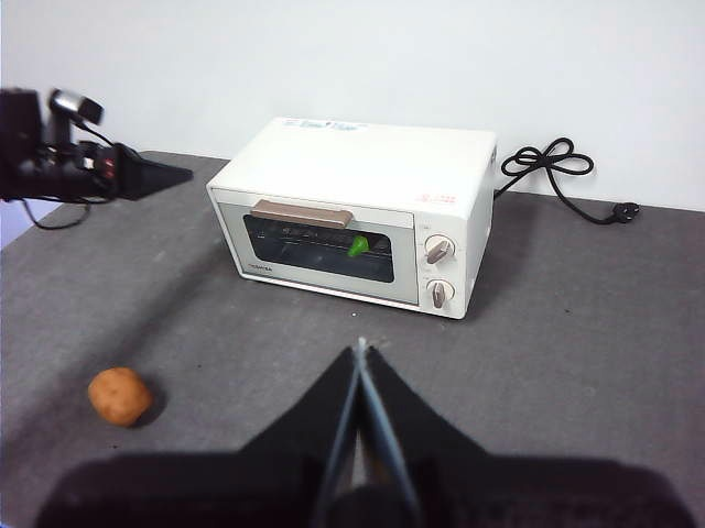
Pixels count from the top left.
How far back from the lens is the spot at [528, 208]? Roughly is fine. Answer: 90 cm
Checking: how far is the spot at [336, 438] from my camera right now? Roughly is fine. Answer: 9 cm
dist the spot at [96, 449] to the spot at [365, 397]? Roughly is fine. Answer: 63 cm
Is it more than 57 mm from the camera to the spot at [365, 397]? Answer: yes
